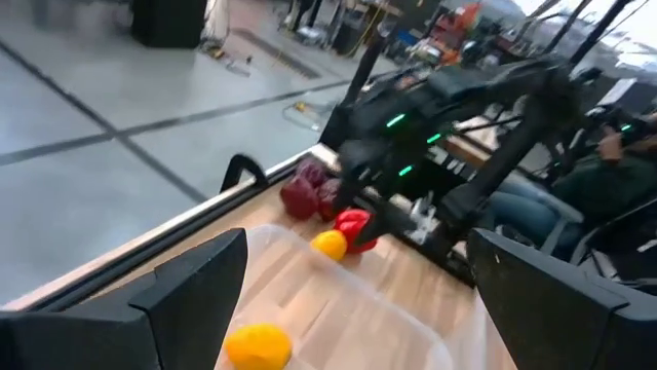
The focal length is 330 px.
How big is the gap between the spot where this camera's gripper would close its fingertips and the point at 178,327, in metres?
0.060

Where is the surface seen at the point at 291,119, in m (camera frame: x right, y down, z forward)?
(-0.388, -0.667, 3.264)

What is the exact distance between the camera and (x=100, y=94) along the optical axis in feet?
7.616

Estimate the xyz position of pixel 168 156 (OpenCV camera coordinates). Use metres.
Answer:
(-1.020, -0.196, 2.088)

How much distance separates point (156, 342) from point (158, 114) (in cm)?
271.8

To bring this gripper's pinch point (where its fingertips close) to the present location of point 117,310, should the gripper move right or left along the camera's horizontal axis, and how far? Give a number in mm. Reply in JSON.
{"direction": "left", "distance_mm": 47}

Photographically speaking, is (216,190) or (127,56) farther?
(127,56)

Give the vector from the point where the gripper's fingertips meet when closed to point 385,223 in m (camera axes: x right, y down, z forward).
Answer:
(0.064, 0.029, 0.342)

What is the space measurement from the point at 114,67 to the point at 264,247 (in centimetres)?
290.4

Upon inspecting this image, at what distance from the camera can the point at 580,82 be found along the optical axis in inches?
20.34

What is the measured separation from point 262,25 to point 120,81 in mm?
3645

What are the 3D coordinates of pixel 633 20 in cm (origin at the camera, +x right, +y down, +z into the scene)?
(337.4, -186.4, 367.2)

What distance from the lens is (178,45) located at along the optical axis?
136.92 inches

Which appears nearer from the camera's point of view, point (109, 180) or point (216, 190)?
point (109, 180)

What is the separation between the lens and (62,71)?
234.6cm

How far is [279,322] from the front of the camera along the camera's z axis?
1.541 ft

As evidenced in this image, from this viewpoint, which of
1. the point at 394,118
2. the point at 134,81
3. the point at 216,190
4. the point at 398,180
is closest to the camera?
the point at 394,118

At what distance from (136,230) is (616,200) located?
2459 mm

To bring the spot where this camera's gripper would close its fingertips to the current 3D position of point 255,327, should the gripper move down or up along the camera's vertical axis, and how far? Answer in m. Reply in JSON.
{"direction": "down", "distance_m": 0.145}

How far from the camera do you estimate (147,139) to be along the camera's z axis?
213.5cm

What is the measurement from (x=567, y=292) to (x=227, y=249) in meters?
0.080

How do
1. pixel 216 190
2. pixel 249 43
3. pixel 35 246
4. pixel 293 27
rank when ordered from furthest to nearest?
1. pixel 293 27
2. pixel 249 43
3. pixel 216 190
4. pixel 35 246

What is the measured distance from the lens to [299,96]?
386.3 centimetres

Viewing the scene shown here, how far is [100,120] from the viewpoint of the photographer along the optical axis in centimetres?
208.6

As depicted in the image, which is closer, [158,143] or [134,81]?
[158,143]

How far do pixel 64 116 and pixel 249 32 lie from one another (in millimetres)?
3754

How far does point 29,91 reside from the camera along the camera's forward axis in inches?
80.03
